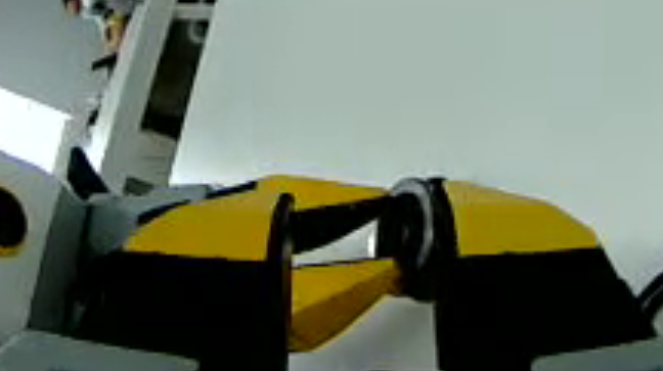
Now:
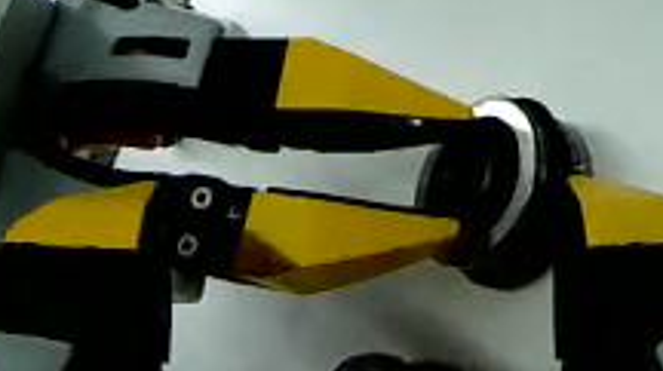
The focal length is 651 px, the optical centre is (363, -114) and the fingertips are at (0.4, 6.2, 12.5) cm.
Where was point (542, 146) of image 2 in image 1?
[435, 205]
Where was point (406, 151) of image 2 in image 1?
[355, 233]
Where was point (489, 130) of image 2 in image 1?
[403, 202]
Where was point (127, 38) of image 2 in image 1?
[146, 211]
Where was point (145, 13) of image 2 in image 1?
[151, 194]
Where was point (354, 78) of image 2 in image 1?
[309, 190]
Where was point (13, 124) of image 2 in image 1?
[70, 287]
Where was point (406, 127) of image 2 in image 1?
[349, 214]
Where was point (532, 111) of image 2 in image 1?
[431, 185]
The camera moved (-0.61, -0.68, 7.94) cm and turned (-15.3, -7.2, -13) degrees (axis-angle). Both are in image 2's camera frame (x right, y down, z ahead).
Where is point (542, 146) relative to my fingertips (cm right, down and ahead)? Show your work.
Match in image 1: (435, 205)
Lens distortion: too large to triangulate
Estimated depth ≈ 12.4 cm
Right of the camera ≈ 3.7 cm
Down from the camera ≈ 5.4 cm
Offset = (right, down, depth) - fingertips = (3.7, 5.4, 12.4) - (0.4, 6.2, 12.5) = (3.3, -0.8, -0.1) cm
Would closing now pinch that exact spot? maybe
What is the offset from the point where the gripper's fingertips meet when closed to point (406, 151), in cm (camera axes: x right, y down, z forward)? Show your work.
Match in image 1: (355, 233)
Lens distortion: too large to triangulate
Estimated depth ≈ 19.5 cm
Right of the camera ≈ 1.4 cm
Down from the camera ≈ 8.4 cm
Offset = (right, down, depth) - fingertips = (1.4, 8.4, 19.5) - (0.4, 6.2, 12.5) = (1.0, 2.2, 7.0) cm
Would closing now pinch that exact spot? no
